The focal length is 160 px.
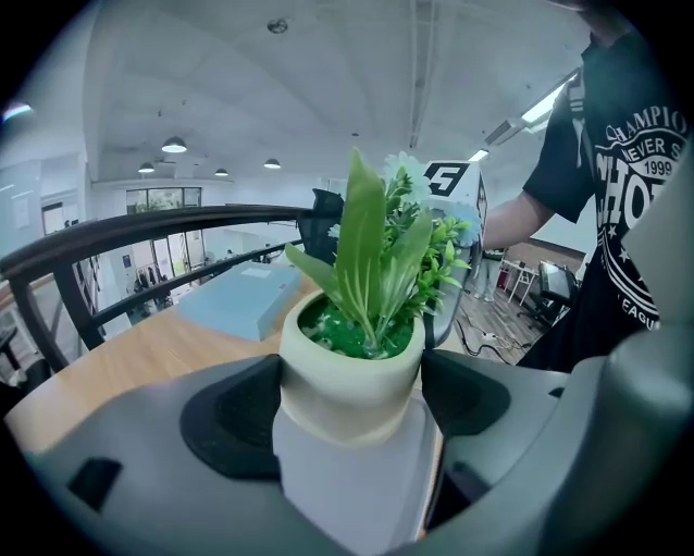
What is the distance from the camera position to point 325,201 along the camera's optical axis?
1.003 m

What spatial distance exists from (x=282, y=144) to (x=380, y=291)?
248.73 inches

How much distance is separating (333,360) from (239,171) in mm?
7266

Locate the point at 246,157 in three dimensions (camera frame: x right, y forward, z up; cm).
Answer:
(-353.1, 443.1, 420.5)

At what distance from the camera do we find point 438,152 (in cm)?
364.2

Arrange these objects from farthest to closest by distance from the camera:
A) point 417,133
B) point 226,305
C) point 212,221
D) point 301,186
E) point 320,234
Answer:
point 301,186, point 417,133, point 320,234, point 212,221, point 226,305

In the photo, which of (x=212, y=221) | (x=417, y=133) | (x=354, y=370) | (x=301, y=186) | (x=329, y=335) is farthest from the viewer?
(x=301, y=186)

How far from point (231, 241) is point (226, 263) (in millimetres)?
6735

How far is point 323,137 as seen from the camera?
406.4cm

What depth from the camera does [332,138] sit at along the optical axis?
4.083 meters

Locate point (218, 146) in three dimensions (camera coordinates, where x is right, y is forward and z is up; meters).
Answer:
(-4.245, 3.659, 4.294)

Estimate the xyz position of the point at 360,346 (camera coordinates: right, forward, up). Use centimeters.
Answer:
(0.7, 7.9, -3.5)

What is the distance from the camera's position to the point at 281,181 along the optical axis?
504.2cm

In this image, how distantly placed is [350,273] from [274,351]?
1.040ft

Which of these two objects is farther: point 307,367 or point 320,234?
point 320,234

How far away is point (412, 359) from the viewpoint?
0.225ft

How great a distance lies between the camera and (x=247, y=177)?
4.937 metres

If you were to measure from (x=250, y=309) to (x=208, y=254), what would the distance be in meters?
7.835

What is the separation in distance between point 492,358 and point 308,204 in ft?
19.531

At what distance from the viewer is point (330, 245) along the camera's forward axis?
1.148m

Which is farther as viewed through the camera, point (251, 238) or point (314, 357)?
point (251, 238)

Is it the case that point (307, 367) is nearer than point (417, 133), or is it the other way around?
point (307, 367)

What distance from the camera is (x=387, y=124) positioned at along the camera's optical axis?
3.168 metres
